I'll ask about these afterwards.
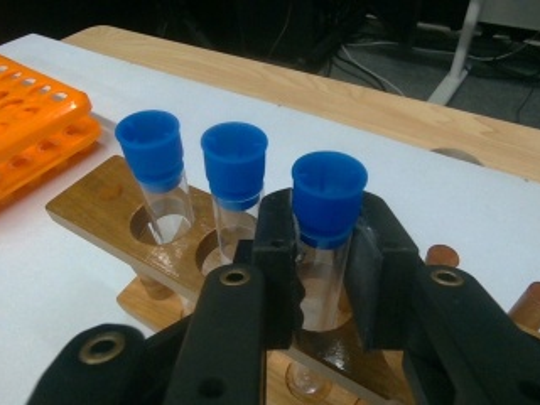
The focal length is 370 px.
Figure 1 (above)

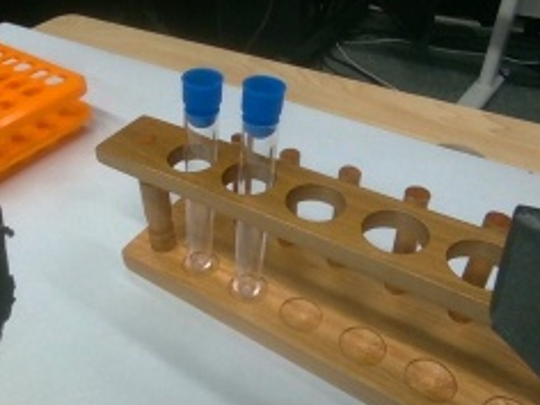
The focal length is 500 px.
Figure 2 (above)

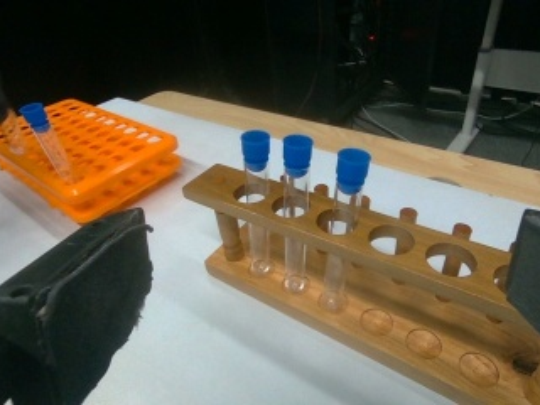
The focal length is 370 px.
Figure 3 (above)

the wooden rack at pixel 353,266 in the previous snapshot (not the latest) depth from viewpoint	7.1 inches.
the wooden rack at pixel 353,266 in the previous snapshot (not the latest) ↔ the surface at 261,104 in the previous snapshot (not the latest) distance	2.6 inches.
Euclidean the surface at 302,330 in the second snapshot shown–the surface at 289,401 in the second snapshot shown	1.2 inches.
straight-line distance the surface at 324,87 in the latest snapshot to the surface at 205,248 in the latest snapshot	56.7 inches.
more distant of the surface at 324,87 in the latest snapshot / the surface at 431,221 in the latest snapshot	The surface at 324,87 in the latest snapshot.
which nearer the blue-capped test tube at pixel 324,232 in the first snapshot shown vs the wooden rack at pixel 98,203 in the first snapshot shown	The blue-capped test tube.
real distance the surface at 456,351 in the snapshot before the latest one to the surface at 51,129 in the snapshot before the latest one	11.9 inches.
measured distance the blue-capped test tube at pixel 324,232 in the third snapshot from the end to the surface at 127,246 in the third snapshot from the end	2.9 inches.
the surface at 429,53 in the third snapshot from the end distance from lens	67.9 inches.
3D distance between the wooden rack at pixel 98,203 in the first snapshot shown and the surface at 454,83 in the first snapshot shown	62.8 inches.
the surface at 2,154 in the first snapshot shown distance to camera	9.4 inches.
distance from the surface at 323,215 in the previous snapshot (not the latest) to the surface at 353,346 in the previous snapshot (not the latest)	4.1 inches.
